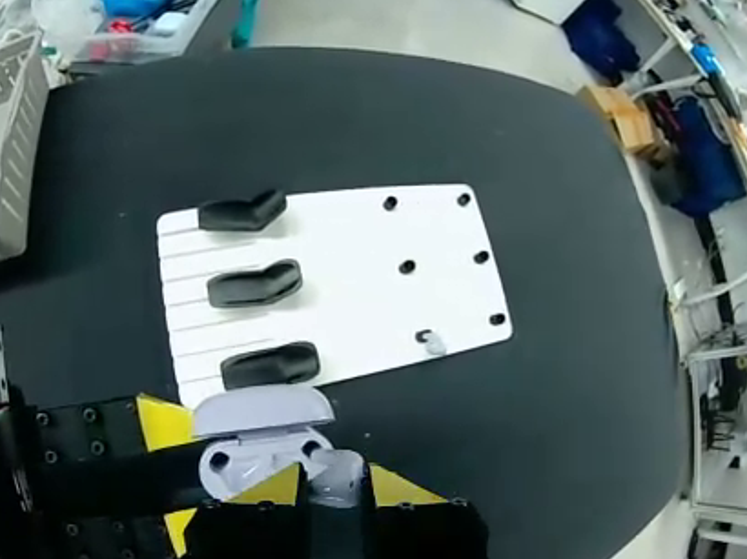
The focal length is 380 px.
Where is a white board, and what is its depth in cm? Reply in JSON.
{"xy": [359, 306], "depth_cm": 31.4}
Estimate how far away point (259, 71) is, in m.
0.339
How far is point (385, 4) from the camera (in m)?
1.430
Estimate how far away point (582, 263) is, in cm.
39.7
